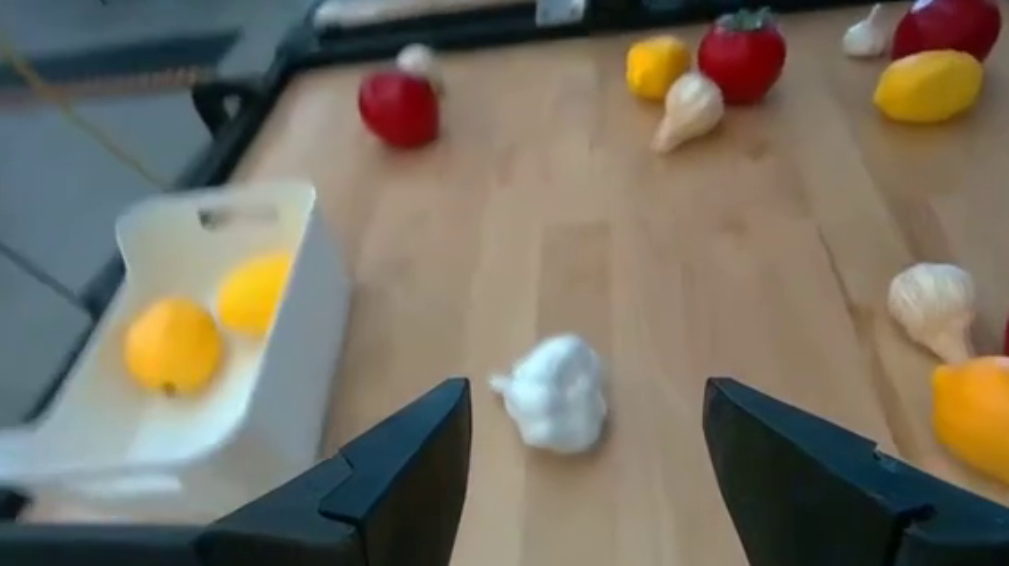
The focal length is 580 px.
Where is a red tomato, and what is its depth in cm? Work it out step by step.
Pixel: (741, 56)
Edges: (715, 24), (773, 82)
Span in pixels = sqrt((773 - 715)^2 + (82 - 24)^2) = 82 px
Physical span ≈ 6.6 cm
Depth = focal length * physical span / span in pixels = 580 * 6.6 / 82 = 46.7 cm
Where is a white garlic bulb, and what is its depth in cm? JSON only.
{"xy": [864, 40], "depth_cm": 49.5}
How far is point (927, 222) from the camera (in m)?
0.38
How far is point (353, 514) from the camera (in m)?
0.06
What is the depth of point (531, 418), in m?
0.29
